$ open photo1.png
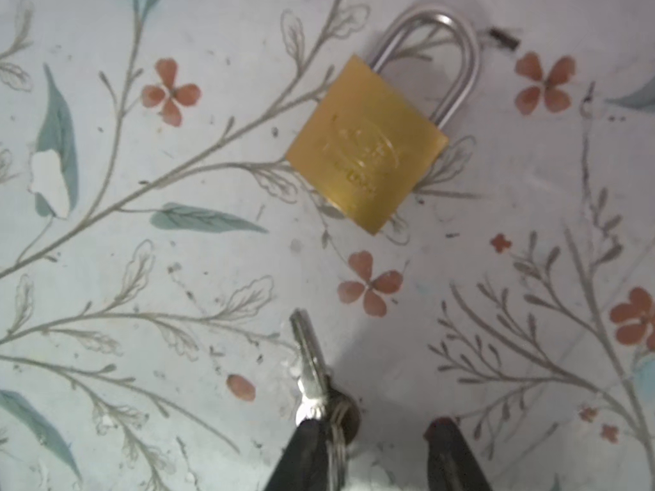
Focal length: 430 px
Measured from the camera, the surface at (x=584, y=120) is 8 centimetres away.
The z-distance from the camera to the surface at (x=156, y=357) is 12 centimetres.
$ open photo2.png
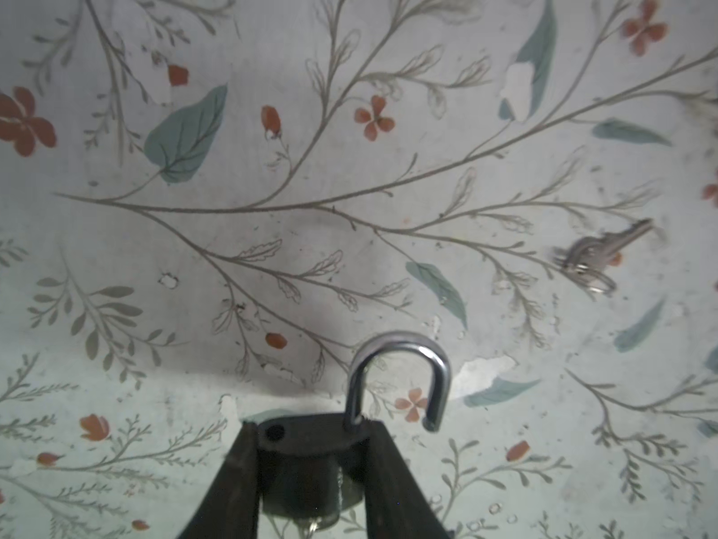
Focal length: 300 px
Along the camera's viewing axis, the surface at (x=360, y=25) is 9 centimetres out.
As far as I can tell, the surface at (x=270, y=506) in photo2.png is 9 centimetres from the camera.
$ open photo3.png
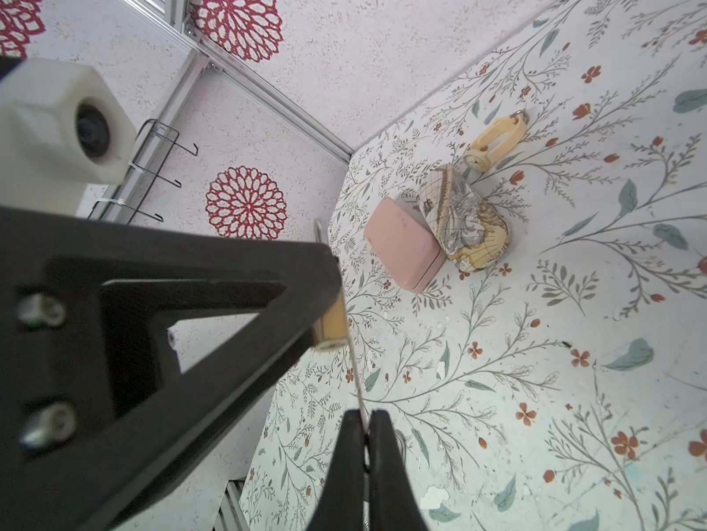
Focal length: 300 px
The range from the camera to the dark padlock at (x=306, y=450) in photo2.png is 8 centimetres.
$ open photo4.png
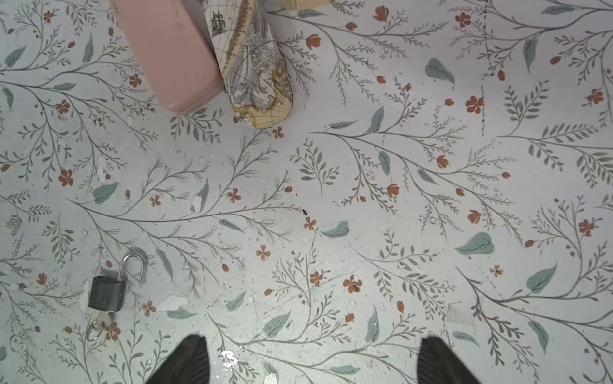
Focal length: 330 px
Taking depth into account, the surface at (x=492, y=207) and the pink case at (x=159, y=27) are 37 centimetres apart.
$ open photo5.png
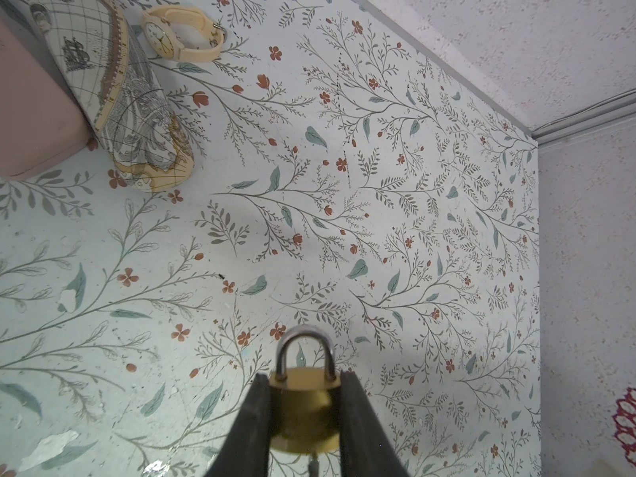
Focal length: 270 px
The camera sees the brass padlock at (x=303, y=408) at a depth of 8 centimetres.
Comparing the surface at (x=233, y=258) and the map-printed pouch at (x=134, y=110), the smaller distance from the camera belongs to the map-printed pouch at (x=134, y=110).
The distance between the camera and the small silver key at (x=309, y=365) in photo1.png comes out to 11 centimetres.
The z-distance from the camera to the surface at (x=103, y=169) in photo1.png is 11 centimetres.
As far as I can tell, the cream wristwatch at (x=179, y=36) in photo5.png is 25 centimetres from the camera.
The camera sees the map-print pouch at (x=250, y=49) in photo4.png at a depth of 30 centimetres.
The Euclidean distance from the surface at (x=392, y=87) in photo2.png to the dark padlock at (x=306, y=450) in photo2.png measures 10 centimetres.
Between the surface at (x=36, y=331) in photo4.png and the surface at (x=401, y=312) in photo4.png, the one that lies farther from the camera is the surface at (x=36, y=331) in photo4.png.
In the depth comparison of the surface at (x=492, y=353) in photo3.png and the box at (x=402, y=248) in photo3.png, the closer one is the surface at (x=492, y=353) in photo3.png.
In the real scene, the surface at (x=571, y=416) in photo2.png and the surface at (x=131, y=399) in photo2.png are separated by 18 centimetres, point to point.
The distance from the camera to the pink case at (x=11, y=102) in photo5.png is 17 centimetres.
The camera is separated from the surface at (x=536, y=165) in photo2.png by 11 centimetres.
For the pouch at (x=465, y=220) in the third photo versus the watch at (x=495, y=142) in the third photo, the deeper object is the watch.
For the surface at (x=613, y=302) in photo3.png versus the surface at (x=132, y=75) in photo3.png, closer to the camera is the surface at (x=613, y=302) in photo3.png.
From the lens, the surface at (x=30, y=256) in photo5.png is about 19 centimetres away.
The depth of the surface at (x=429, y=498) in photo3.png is 25 centimetres.
